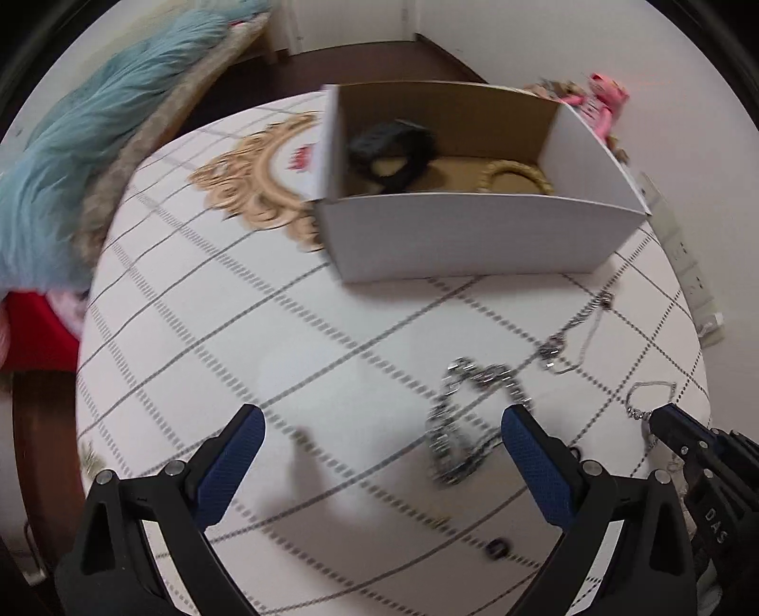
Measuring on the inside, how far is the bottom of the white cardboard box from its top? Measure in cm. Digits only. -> 6.8
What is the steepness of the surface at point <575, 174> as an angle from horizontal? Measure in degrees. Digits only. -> 88
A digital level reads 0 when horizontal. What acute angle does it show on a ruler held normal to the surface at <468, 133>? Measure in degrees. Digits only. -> 4
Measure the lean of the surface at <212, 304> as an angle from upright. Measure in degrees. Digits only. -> 90
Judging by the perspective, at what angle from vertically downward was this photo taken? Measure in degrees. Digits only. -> 23
